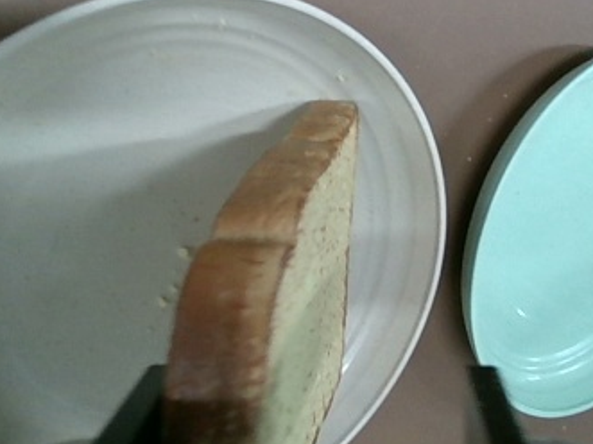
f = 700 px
Query: Tell me the gap between the fingertips and the slice.
Result: About 5 cm.
